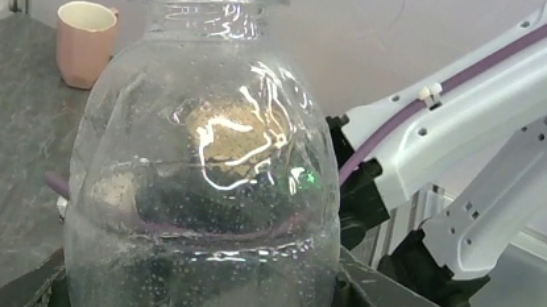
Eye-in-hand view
- If the pink cup were nudged slightly to the right from the camera's view, would the pink cup and the bottle seen at (201, 216) end up closer together or further apart?
- Closer together.
- The pink cup sits toward which compass direction, west or east, if this photo was taken with the camera level and looking north?
- West.
- In a NumPy image array indexed as img[row, col] with row 0 at the top, is the row index of the pink cup smaller than that of the bottle seen at (201, 216)?
- Yes.
- Would the bottle seen at (201, 216) need a longer hook than the pink cup to pull it in to the camera?
- No.
- If the camera may only move in a straight line, which of the pink cup or the bottle seen at (201, 216) is the longer trip to bump?
- The pink cup.
